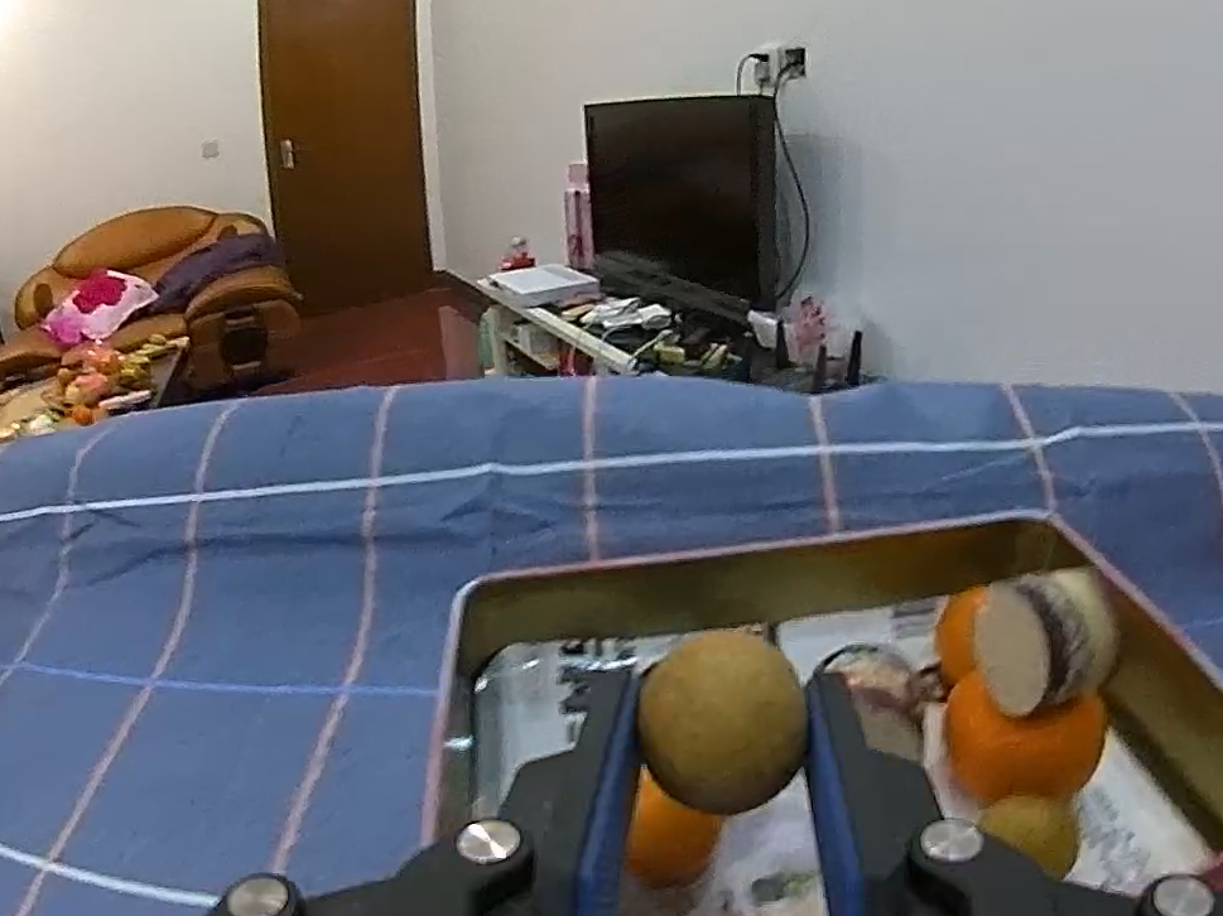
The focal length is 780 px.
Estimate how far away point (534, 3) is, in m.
2.39
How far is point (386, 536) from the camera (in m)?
0.28
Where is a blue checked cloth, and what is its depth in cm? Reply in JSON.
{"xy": [177, 678], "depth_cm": 24.0}
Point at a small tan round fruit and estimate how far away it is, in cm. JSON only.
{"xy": [725, 700], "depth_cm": 10.4}
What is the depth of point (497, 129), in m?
2.96
